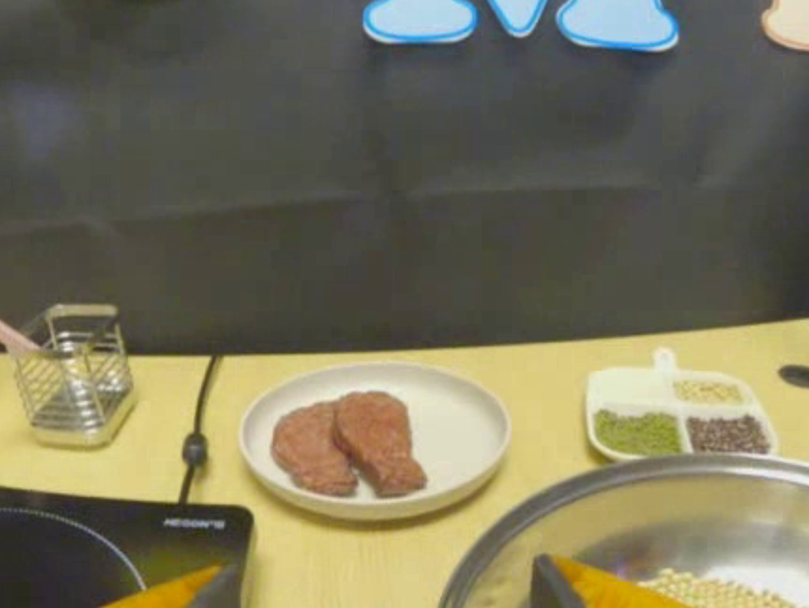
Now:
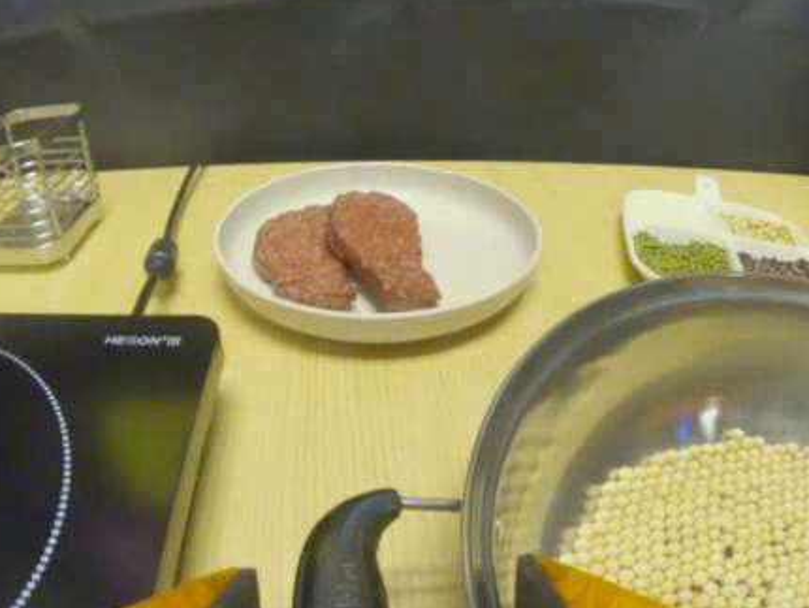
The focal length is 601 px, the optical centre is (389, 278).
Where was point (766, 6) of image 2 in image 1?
[717, 173]
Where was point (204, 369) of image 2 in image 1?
[243, 542]
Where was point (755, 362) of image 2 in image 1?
[691, 518]
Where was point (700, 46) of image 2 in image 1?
[657, 221]
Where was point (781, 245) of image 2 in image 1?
[729, 404]
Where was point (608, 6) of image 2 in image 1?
[571, 196]
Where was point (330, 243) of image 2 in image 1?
[335, 438]
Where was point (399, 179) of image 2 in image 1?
[392, 377]
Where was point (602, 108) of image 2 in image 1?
[571, 288]
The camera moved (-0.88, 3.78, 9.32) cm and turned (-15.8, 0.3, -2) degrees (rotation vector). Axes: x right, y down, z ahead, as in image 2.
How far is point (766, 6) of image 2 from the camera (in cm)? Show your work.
Same point in image 1: (717, 173)
Lens distortion: too large to triangulate
Depth: about 53.7 cm
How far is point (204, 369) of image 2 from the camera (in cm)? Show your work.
Same point in image 1: (243, 542)
Lens distortion: too large to triangulate
Depth: about 24.6 cm
